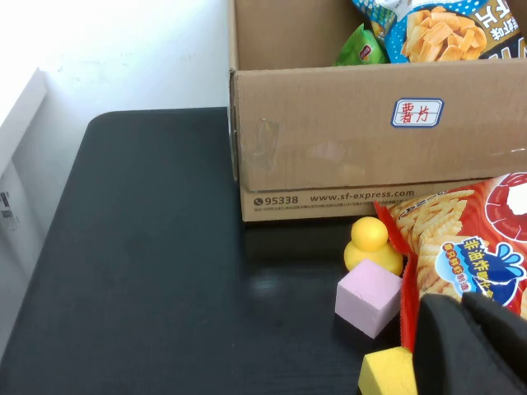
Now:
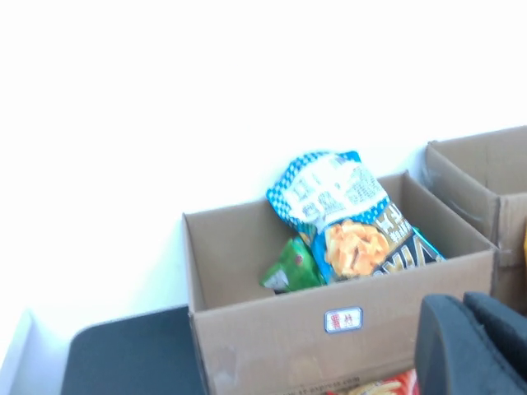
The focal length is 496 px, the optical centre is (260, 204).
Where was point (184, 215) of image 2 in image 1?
out of view
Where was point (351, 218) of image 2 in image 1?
[444, 6]
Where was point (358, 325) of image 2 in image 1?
[433, 122]
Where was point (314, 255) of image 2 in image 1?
[387, 48]
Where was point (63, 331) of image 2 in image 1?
[82, 108]
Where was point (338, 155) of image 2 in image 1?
out of view
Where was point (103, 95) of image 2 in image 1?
out of view
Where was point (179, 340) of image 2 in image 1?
[208, 136]
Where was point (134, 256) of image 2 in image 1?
[168, 30]
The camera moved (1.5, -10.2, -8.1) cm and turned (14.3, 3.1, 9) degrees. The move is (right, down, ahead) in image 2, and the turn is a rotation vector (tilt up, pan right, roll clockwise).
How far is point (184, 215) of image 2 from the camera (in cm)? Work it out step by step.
In image 1: out of view, so can't triangulate
Estimated depth ≈ 64.6 cm
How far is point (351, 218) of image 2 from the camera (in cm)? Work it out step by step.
In image 1: (444, 6)
Lens distortion: small
Corrected for the turn = (444, 6) rotated by (-14.3, -3.1, -9) degrees = (382, 119)
Shift in y = 119 - 218 = -99 px
Pixels from centre = 119 - 204 = -85 px
Depth = (focal length · move down - pixels from centre · move ahead) / shift = (496 · (-10.2) - (-85) · (-8.1)) / (-99) = (-5059.2 - 688.5) / (-99) = -5747.7 / (-99) = 58.1 cm
